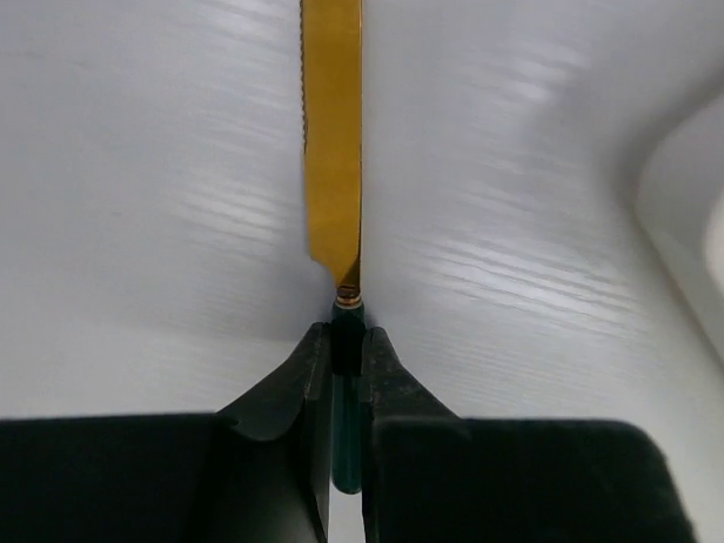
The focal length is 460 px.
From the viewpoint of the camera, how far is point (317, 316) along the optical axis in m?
0.144

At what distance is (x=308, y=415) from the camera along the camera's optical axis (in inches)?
3.04

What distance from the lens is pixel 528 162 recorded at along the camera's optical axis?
0.406 ft

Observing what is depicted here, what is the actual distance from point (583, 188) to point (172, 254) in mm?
118

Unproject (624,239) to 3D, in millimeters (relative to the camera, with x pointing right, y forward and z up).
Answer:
(77, 132, 9)

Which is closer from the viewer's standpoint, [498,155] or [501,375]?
[498,155]

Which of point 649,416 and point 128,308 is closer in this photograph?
point 128,308

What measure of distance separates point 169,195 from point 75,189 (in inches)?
0.99

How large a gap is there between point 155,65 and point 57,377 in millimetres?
108

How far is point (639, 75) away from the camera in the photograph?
4.48 inches

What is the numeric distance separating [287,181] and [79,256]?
6.5cm

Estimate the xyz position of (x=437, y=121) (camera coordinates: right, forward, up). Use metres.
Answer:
(0.020, 0.119, 0.039)

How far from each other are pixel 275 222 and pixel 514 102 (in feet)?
0.232

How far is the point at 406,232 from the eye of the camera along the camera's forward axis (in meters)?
0.132

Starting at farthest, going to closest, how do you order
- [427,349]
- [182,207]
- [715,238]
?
1. [427,349]
2. [182,207]
3. [715,238]

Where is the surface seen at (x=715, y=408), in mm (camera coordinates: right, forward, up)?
(128, 161, -49)

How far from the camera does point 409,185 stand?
0.126 metres

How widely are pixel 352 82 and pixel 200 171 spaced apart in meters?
0.046

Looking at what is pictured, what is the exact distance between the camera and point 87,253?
133 mm

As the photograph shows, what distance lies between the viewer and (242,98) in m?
0.116

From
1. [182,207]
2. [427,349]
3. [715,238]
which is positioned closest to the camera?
[715,238]

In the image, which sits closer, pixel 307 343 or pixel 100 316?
pixel 307 343

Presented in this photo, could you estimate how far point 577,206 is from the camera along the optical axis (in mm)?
129
